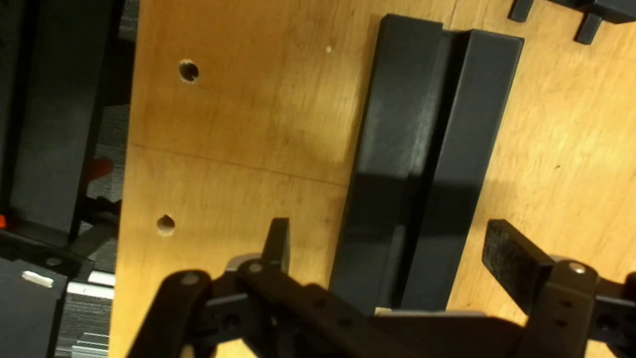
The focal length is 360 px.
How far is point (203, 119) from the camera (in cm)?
18.1
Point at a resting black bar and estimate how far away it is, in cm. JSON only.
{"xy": [442, 73], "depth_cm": 17.3}
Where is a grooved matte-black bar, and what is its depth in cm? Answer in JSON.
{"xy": [493, 50], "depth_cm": 16.6}
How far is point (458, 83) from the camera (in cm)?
16.9
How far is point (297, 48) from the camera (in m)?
0.174
